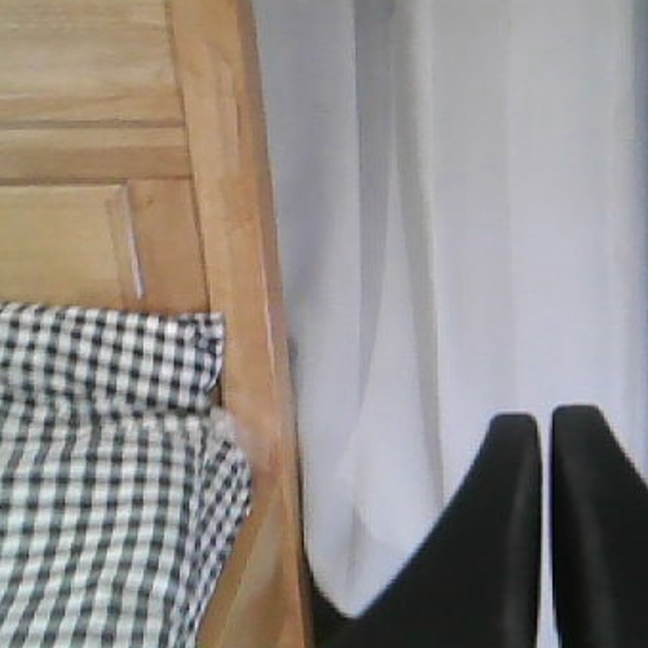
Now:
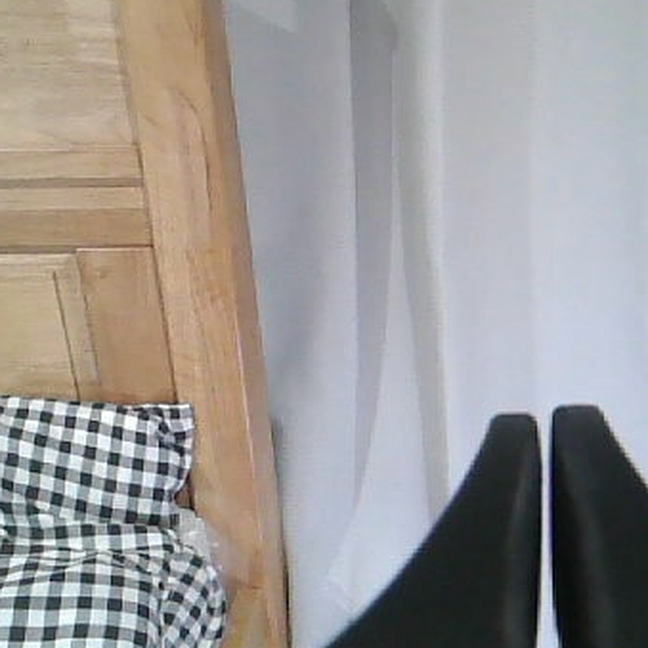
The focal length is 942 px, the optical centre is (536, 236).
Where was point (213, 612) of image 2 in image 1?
[241, 486]
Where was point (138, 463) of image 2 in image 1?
[178, 363]
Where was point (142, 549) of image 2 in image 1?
[183, 430]
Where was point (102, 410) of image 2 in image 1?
[147, 318]
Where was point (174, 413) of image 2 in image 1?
[208, 322]
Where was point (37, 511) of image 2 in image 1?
[94, 400]
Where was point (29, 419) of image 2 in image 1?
[86, 325]
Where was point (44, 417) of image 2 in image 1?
[99, 324]
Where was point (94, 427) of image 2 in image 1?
[141, 332]
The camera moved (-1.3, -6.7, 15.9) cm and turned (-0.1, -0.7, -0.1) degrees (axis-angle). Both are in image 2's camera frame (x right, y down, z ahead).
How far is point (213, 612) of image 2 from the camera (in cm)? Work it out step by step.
Match in image 1: (241, 486)
Lens distortion: small
With the camera's turn undone = (241, 486) rotated by (0.1, 0.7, 0.1) degrees = (253, 483)
Disparity in y = 483 - 612 = -129 px
Pixels from centre = 483 - 236 = 247 px
Depth = (focal length * move down - pixels from centre * move ahead) / disparity = (942 * (-6.7) - 247 * 15.9) / (-129) = (-6311.4 - 3927.3) / (-129) = -10238.7 / (-129) = 79.4 cm
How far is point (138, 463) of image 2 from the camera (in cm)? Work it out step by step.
Match in image 1: (178, 363)
Lens distortion: small
With the camera's turn undone = (178, 363) rotated by (0.1, 0.7, 0.1) degrees = (191, 360)
Disparity in y = 360 - 463 = -103 px
Pixels from centre = 360 - 236 = 124 px
Depth = (focal length * move down - pixels from centre * move ahead) / disparity = (942 * (-6.7) - 124 * 15.9) / (-103) = (-6311.4 - 1971.6) / (-103) = -8283 / (-103) = 80.4 cm
